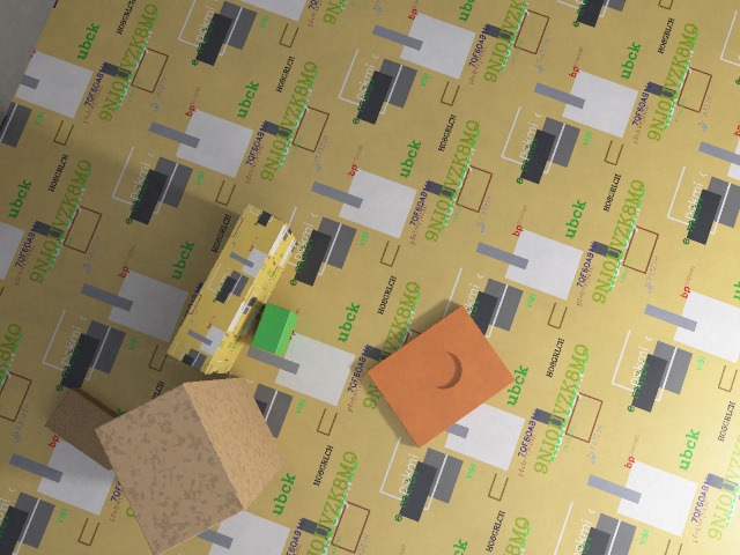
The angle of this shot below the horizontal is 83 degrees.
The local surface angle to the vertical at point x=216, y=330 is 90 degrees.
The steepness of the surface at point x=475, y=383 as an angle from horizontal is 0 degrees.
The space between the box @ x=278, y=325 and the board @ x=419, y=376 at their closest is 0.08 m.
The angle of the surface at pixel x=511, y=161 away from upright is 90 degrees.
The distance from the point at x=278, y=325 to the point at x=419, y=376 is 0.15 m.
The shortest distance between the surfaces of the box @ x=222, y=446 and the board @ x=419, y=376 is 0.11 m.
